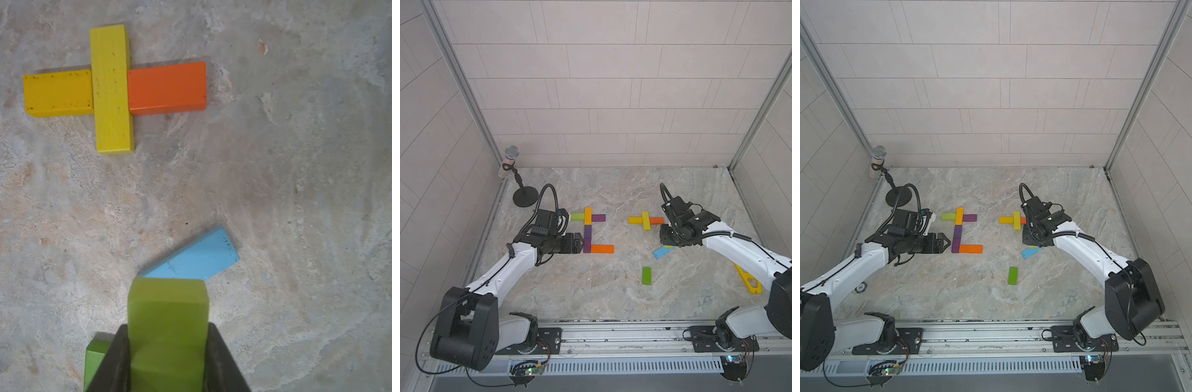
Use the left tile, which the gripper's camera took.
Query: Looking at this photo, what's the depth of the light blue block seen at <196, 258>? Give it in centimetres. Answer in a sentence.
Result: I'd estimate 17.9 centimeters.
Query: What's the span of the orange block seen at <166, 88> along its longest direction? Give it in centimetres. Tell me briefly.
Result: Around 6.2 centimeters, longest side.
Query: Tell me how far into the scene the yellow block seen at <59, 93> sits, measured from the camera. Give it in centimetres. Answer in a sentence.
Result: It's roughly 18.3 centimeters from the lens.
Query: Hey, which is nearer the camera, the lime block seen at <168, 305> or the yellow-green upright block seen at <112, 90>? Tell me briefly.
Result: Should be the lime block.
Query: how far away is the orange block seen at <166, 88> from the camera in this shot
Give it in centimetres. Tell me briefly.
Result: Somewhere near 17.1 centimeters.
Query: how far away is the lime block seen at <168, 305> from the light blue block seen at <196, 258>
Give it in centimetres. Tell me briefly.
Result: Roughly 10.6 centimeters in a straight line.
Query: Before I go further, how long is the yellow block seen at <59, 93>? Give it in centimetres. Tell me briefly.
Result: close to 6.0 centimeters
